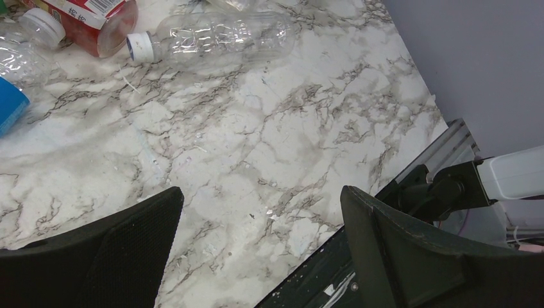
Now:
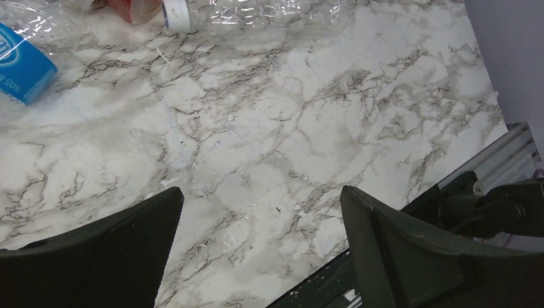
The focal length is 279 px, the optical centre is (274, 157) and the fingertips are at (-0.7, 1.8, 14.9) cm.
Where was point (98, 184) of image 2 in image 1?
[75, 207]
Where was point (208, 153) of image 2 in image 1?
[181, 169]
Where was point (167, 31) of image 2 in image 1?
[133, 62]
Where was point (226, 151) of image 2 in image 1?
[197, 165]
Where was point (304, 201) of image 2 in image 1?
[275, 205]
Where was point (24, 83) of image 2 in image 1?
out of view
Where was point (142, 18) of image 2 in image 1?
[108, 52]
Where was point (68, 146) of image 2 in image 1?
[43, 174]
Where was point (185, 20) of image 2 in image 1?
[148, 51]
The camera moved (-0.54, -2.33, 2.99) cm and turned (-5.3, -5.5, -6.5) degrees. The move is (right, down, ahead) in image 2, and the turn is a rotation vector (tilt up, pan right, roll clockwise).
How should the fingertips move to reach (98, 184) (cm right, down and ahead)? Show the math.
Same point in image 1: (75, 207)
Lens distortion: small
With the camera's turn undone = (75, 207) rotated by (5.3, 5.5, 6.5) degrees = (112, 159)
Parallax in y = 159 − 184 = -25 px
Pixels from centre = 159 − 157 = 2 px
Depth = (focal length × move down − pixels from centre × move ahead) ÷ parallax = (279 × (-2.33) − 2 × 2.99) ÷ (-25) = (-650.07 − 5.98) ÷ (-25) = -656.05 ÷ (-25) = 26.2 cm
Right of the camera ≈ -16.7 cm
Down from the camera ≈ 2.5 cm
From the fingertips = (right, down, depth) − fingertips = (-16.7, 2.5, 26.2) − (-0.7, 1.8, 14.9) = (-16.0, 0.7, 11.3) cm
Would the fingertips close on that exact spot? no
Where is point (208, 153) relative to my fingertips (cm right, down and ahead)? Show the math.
Same point in image 1: (181, 169)
Lens distortion: small
With the camera's turn undone = (181, 169) rotated by (5.3, 5.5, 6.5) degrees = (210, 134)
Parallax in y = 134 − 153 = -19 px
Pixels from centre = 134 − 157 = -23 px
Depth = (focal length × move down − pixels from centre × move ahead) ÷ parallax = (279 × (-2.33) − (-23) × 2.99) ÷ (-19) = (-650.07 − (-68.77)) ÷ (-19) = -581.3 ÷ (-19) = 30.6 cm
Right of the camera = (x − centre x) × depth ÷ focal length = (208 − 274) × 30.6 ÷ 279 = -7.2 cm
Down from the camera = (y − centre y) × depth ÷ focal length = (153 − 157) × 30.6 ÷ 279 = -0.4 cm
From the fingertips = (right, down, depth) − fingertips = (-7.2, -0.4, 30.6) − (-0.7, 1.8, 14.9) = (-6.5, -2.2, 15.7) cm
Would the fingertips close on that exact spot? no
